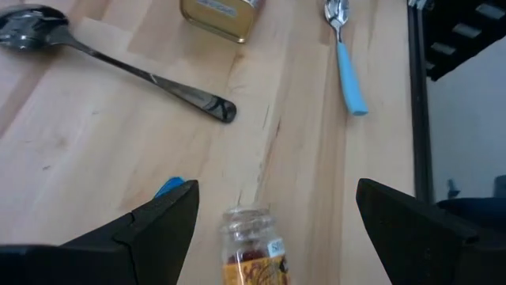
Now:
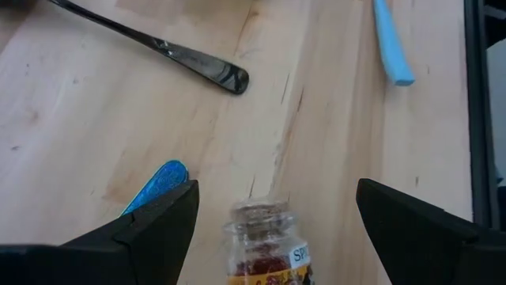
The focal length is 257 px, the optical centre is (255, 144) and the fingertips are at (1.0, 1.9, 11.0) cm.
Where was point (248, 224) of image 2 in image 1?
[236, 225]
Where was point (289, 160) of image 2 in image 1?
[269, 177]
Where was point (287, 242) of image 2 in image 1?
[266, 238]
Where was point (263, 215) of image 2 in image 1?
[249, 218]
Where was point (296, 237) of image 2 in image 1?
[274, 234]
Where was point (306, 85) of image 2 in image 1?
[283, 114]
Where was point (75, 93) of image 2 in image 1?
[94, 122]
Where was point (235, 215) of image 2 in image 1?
[226, 218]
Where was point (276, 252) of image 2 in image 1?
[258, 246]
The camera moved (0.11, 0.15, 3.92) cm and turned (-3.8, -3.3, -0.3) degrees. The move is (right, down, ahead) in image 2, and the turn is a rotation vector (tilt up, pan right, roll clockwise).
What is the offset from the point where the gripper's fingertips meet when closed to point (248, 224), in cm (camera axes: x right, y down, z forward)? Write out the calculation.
Same point in image 1: (236, 225)
Lens distortion: small
With the camera's turn undone = (236, 225) rotated by (3.8, 3.3, 0.3) degrees = (251, 206)
Shift in y = 206 - 224 = -18 px
Pixels from centre = 206 - 144 = 62 px
Depth = (focal length · move down - pixels from centre · move ahead) / shift = (257 · 0.15 - 62 · 3.92) / (-18) = (38.55 - 243.04) / (-18) = -204.49 / (-18) = 11.4 cm
Right of the camera = (x - centre x) · depth / focal length = (248 - 255) · 11.4 / 257 = -0.3 cm
Down from the camera = (y - centre y) · depth / focal length = (224 - 144) · 11.4 / 257 = 3.5 cm
Offset = (right, down, depth) - fingertips = (-0.3, 3.5, 11.4) - (1.0, 1.9, 11.0) = (-1.3, 1.6, 0.4) cm
Between the fingers? maybe
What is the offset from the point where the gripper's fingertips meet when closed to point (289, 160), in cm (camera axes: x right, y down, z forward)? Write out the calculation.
Same point in image 1: (269, 177)
Lens distortion: small
With the camera's turn undone = (269, 177) rotated by (3.8, 3.3, 0.3) degrees = (284, 160)
Shift in x = 284 - 289 = -5 px, too small to triangulate
Estimated depth ≈ 16.2 cm
Right of the camera = (x - centre x) · depth / focal length = (289 - 255) · 16.2 / 257 = 2.1 cm
Down from the camera = (y - centre y) · depth / focal length = (160 - 144) · 16.2 / 257 = 1.0 cm
Offset = (right, down, depth) - fingertips = (2.1, 1.0, 16.2) - (1.0, 1.9, 11.0) = (1.1, -0.9, 5.2) cm
Between the fingers? no
